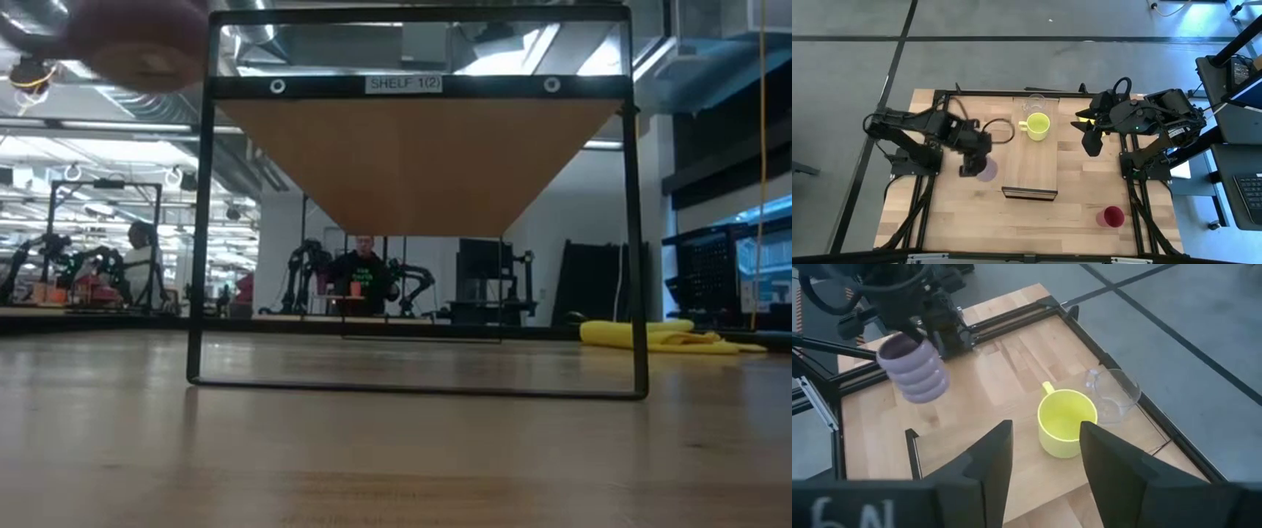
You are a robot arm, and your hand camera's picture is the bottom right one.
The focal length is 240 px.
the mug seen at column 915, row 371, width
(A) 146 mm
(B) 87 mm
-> B
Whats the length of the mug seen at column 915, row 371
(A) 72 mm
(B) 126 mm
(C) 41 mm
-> B
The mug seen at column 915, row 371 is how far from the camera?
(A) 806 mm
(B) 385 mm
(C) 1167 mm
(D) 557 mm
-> B
